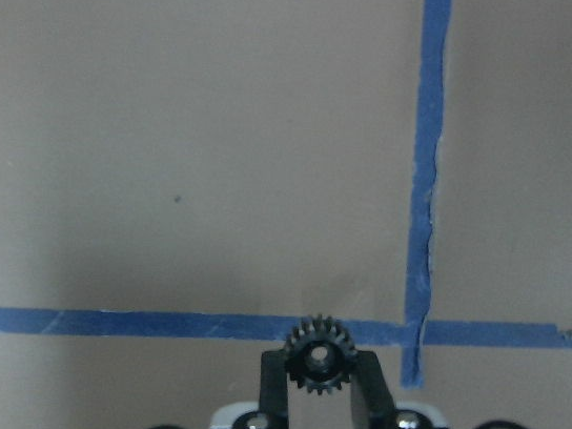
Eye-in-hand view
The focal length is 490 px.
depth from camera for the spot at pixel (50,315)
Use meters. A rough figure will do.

The spot at pixel (50,315) sits about 0.19 meters away.

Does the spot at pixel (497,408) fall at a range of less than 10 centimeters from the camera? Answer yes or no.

No

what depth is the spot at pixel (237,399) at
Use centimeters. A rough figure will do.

Roughly 19 centimeters from the viewpoint.

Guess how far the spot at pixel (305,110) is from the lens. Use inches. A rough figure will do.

About 7 inches from the camera.

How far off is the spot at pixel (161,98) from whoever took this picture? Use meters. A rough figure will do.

It's roughly 0.18 meters from the lens.

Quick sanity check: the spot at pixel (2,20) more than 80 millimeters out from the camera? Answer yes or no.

Yes

